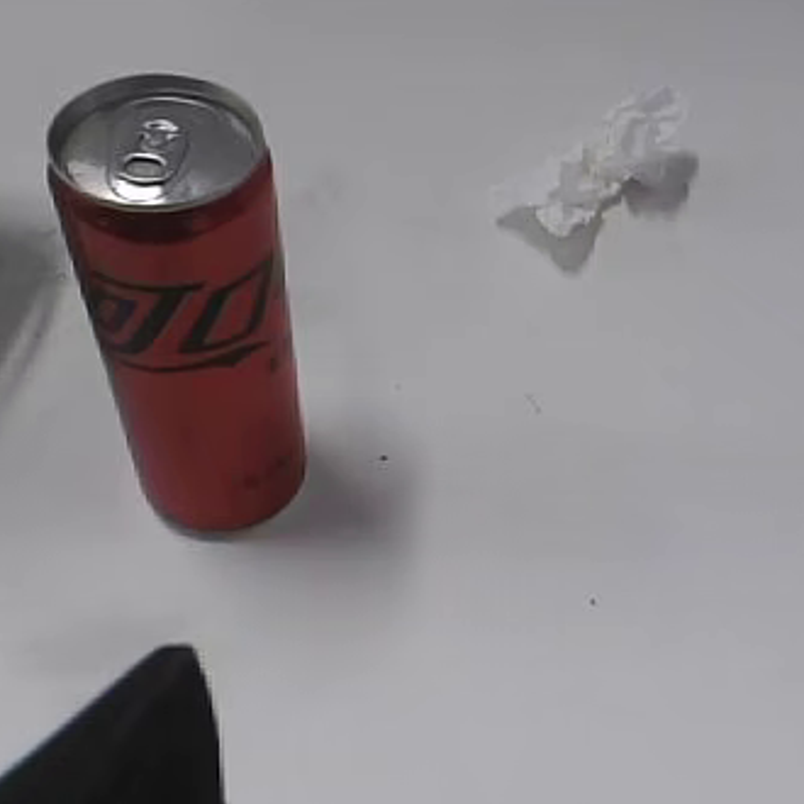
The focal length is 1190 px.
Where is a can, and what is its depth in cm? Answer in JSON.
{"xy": [162, 162], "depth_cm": 29.6}
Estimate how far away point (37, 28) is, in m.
0.561
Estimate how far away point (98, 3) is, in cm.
57.7
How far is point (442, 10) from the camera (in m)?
0.587
